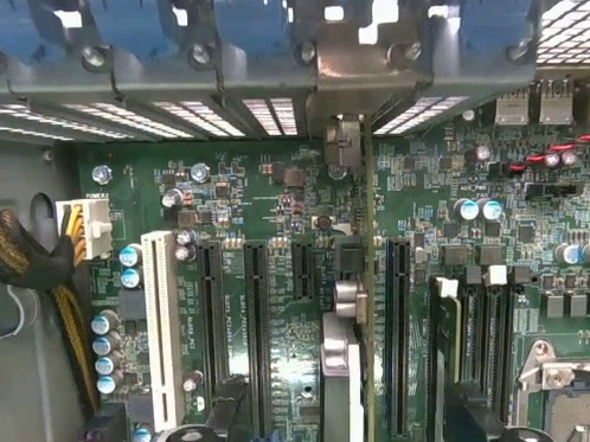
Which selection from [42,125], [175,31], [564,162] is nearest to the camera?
[175,31]

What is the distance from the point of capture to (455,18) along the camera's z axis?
0.087m

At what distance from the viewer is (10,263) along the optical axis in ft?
0.457

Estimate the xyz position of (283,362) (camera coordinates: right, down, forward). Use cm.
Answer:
(-0.5, 6.4, 20.9)

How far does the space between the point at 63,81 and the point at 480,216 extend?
16.5 cm

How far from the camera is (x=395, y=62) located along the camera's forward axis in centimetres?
9.1

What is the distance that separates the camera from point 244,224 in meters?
0.205

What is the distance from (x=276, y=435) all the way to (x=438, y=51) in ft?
0.602

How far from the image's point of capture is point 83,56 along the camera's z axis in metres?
0.092

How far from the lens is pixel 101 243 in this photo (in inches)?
7.68

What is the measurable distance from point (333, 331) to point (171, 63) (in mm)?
92

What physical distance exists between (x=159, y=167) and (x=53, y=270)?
6.8 cm

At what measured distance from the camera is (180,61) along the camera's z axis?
0.304 feet

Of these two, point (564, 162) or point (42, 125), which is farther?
point (564, 162)

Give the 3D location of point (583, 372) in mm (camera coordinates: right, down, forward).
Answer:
(133, 70, 203)

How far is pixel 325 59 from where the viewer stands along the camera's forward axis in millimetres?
91

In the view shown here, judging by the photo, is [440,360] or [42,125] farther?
[440,360]
